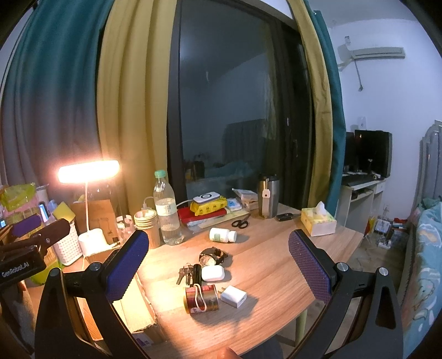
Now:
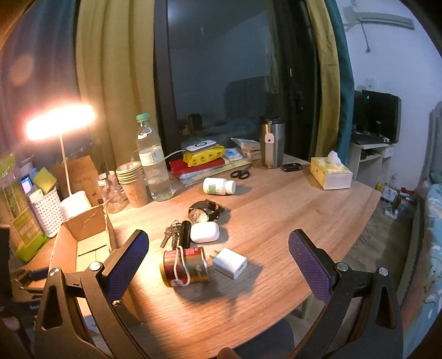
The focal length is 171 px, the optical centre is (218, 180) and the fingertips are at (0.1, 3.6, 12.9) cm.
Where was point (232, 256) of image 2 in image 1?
[235, 291]
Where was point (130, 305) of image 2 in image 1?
[158, 327]
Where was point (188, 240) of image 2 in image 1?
[200, 279]
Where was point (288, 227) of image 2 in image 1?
[278, 269]
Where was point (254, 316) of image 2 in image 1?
[252, 333]
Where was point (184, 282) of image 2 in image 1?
[202, 309]
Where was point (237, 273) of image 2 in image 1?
[239, 303]
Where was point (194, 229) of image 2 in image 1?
[204, 271]
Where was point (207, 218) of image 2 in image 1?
[215, 262]
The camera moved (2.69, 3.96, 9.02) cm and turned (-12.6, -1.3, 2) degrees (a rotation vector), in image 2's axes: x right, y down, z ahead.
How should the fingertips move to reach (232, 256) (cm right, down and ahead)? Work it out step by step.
In image 1: (235, 291)
Lens distortion: too large to triangulate
Depth ~ 23.2 cm
Right of the camera ~ 2.0 cm
Down from the camera ~ 11.1 cm
Offset = (right, down, depth) - fingertips = (2.0, 11.1, 23.2) - (0.1, 3.6, 12.9) = (1.9, 7.5, 10.3) cm
Between the fingers? no
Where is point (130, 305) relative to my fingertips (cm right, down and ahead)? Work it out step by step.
In image 1: (158, 327)
Lens distortion: too large to triangulate
Depth ~ 16.3 cm
Right of the camera ~ -12.0 cm
Down from the camera ~ 17.0 cm
Offset = (right, down, depth) - fingertips = (-12.0, 17.0, 16.3) - (0.1, 3.6, 12.9) = (-12.1, 13.4, 3.4) cm
Between the fingers? no
